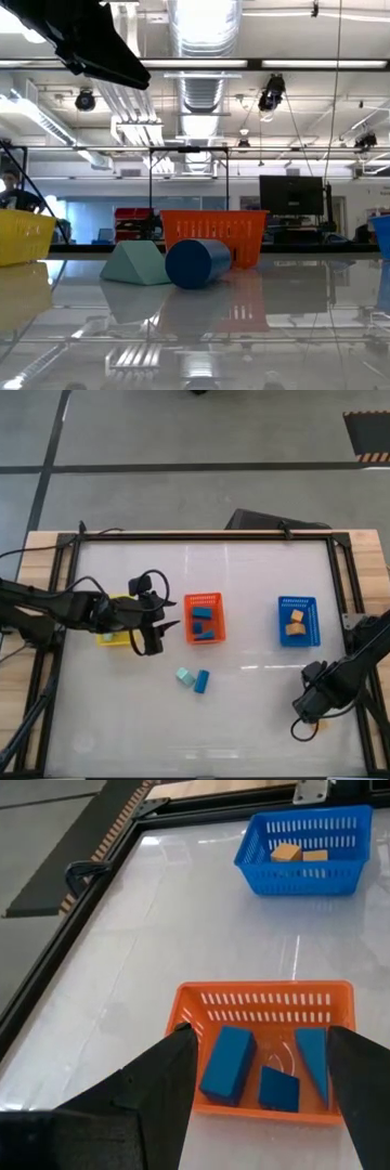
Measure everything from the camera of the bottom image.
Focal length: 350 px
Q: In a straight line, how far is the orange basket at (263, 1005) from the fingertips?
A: 216 millimetres
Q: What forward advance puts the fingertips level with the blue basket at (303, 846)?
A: 420 millimetres
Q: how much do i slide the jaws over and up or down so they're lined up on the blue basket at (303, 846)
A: Right by 88 millimetres / up by 61 millimetres
